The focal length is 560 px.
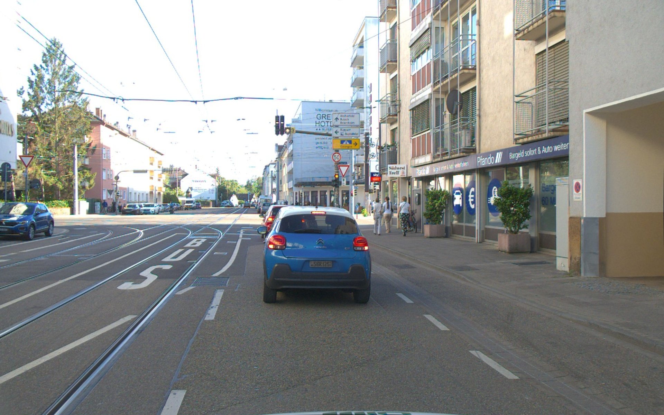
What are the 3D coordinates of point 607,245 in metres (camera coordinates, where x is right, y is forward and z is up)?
(5.23, 10.80, -0.75)

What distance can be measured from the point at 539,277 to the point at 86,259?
11.9m

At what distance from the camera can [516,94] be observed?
661 inches

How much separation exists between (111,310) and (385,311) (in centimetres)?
395

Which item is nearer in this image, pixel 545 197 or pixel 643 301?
pixel 643 301

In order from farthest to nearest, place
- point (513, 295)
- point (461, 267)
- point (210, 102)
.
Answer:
point (210, 102) → point (461, 267) → point (513, 295)

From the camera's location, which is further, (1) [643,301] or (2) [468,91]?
(2) [468,91]

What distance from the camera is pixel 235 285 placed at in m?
10.7

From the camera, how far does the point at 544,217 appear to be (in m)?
15.5

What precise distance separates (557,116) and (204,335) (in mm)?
10604

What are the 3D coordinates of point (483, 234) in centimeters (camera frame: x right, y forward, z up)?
(504, 1922, -99)

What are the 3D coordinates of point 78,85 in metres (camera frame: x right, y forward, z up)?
(-31.31, 67.53, 13.64)

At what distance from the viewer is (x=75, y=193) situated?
67358 millimetres

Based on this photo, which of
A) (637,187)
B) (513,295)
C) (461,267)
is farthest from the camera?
(461,267)

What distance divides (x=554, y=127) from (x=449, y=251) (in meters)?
4.40

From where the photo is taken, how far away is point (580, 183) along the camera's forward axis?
11058 mm

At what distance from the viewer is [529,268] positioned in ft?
40.4

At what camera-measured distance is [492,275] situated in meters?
11.6

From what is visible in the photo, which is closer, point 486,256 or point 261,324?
point 261,324

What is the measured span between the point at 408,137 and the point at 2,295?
71.1ft

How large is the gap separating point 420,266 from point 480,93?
7.89m

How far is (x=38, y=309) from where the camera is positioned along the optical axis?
816cm

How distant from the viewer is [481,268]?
12815 millimetres
